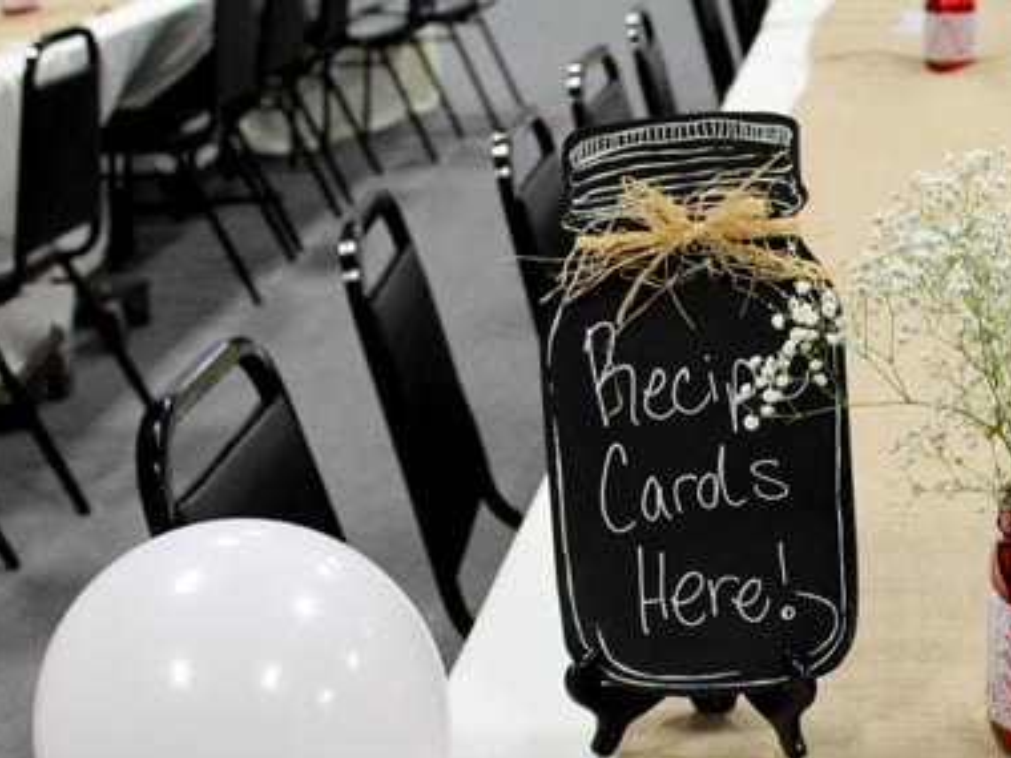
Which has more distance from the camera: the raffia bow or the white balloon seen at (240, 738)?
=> The raffia bow
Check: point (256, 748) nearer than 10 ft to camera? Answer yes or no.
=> Yes
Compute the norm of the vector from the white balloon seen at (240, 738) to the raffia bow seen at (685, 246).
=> 1.3 ft
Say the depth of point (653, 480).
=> 4.9 ft
